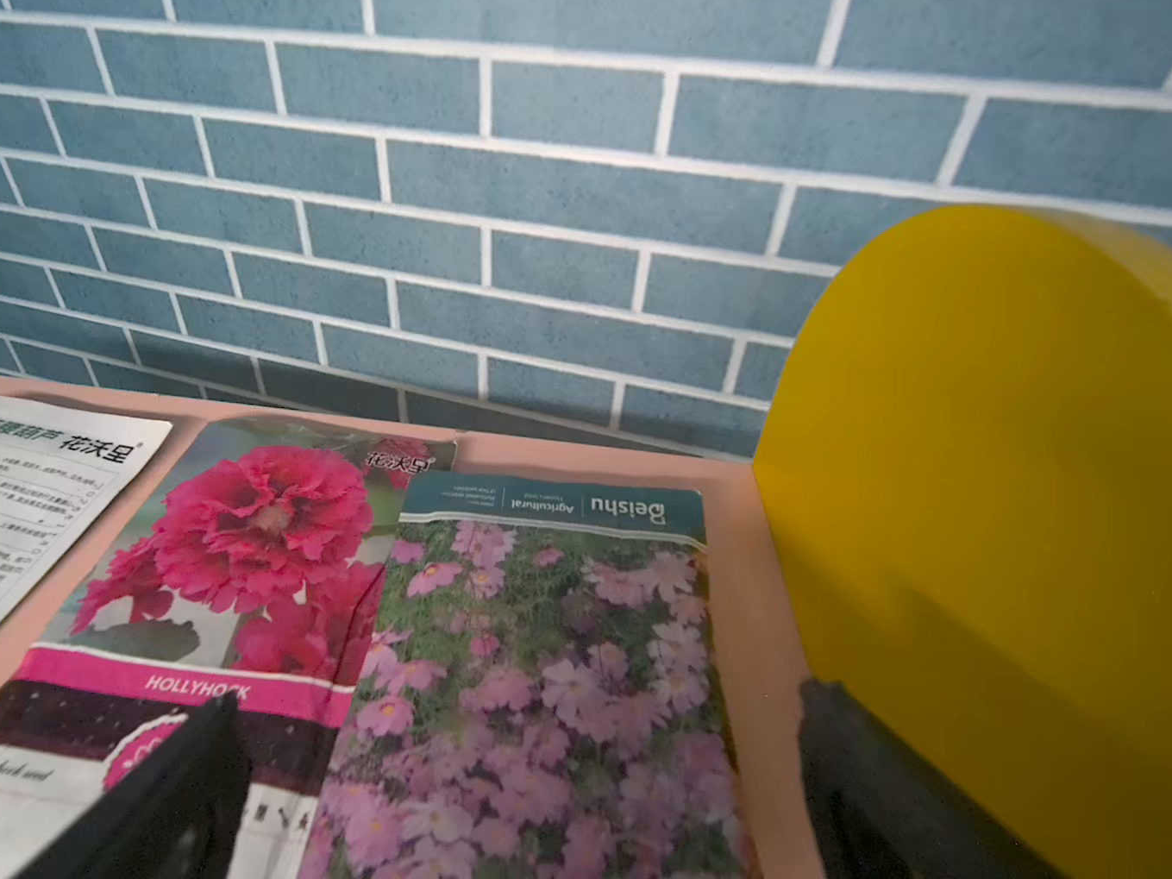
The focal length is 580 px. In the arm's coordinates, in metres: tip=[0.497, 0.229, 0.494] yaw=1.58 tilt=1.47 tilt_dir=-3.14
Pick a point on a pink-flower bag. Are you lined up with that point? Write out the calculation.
Pink-flower bag: at (531, 651)
Where the gripper would land if lowered vertically: below the picture
Offset right in the picture ≈ 0.010 m
Offset up in the picture ≈ 0.061 m
Picture right, in the arm's axes = (cos(yaw), sin(yaw)) = (cos(1.58), sin(1.58)) = (-0.009, 1.000)
Picture up, in the arm's axes = (-sin(yaw), cos(yaw)) = (-1.000, -0.009)
Move = offset right · picture right + offset up · picture up = 0.010 · (-0.009, 1.000) + 0.061 · (-1.000, -0.009) = (-0.061, 0.009) m
Goal = tip + move = (0.497, 0.229) + (-0.061, 0.009) = (0.436, 0.238) m
Length of the move = √((-0.061)² + 0.009²) = 0.062 m
Lined up (within 0.02 m)? 0.062 ≥ 0.02, so no
